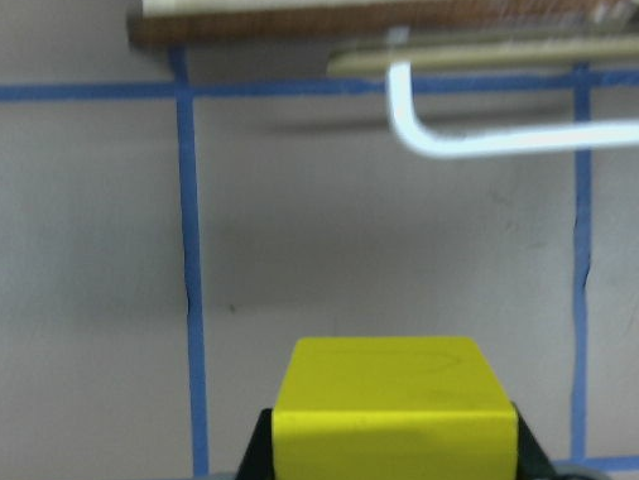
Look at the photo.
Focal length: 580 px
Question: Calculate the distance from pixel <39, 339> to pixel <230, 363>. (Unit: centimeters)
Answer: ~11.7 centimeters

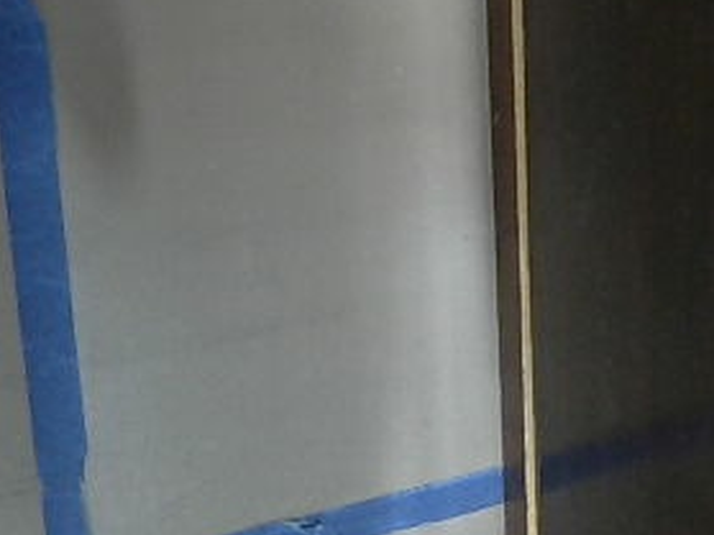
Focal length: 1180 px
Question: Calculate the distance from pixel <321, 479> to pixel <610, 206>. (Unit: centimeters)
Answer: ~9.6 centimeters

